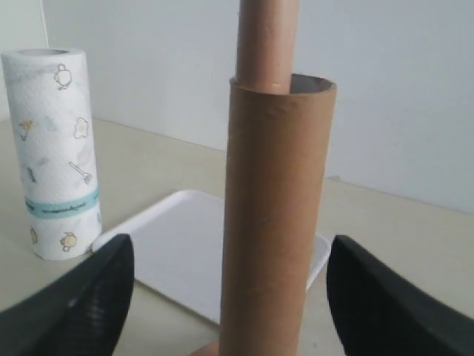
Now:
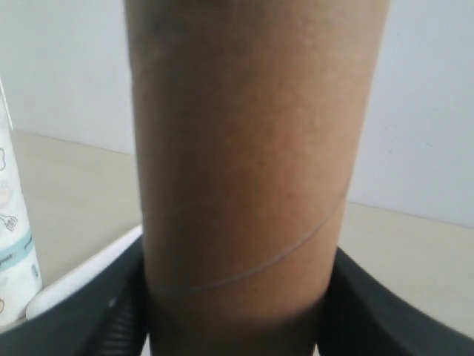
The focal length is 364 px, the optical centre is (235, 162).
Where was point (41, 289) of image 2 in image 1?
[101, 232]
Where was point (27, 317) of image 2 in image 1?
[93, 250]
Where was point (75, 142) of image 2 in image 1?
[115, 121]
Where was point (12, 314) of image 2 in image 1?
[82, 248]
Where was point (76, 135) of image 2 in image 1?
[116, 114]
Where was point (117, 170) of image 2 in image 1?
[153, 148]
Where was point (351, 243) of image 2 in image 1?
[351, 220]
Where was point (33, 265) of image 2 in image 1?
[98, 213]
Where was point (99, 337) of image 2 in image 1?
on the gripper
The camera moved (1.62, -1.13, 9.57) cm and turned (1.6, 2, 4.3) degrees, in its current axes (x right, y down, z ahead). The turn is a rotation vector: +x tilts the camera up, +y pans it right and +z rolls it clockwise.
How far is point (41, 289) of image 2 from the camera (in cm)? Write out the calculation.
Same point in image 1: (101, 232)
Lens distortion: small
With the camera's turn undone = (101, 232) rotated by (-1.6, -2, -4.3) degrees = (92, 254)
Shift in x = 92 - 41 = 51 px
Pixels from centre = 92 - 235 = -143 px
Depth = (focal length * move right - pixels from centre * move ahead) / shift = (364 * 1.62 - (-143) * 9.57) / 51 = (589.68 - (-1368.51)) / 51 = 1958.19 / 51 = 38.4 cm
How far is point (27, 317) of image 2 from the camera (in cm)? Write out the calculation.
Same point in image 1: (93, 250)
Lens distortion: small
With the camera's turn undone = (93, 250) rotated by (-1.6, -2, -4.3) degrees = (85, 273)
Shift in x = 85 - 27 = 58 px
Pixels from centre = 85 - 235 = -150 px
Depth = (focal length * move right - pixels from centre * move ahead) / shift = (364 * 1.62 - (-150) * 9.57) / 58 = (589.68 - (-1435.5)) / 58 = 2025.18 / 58 = 34.9 cm
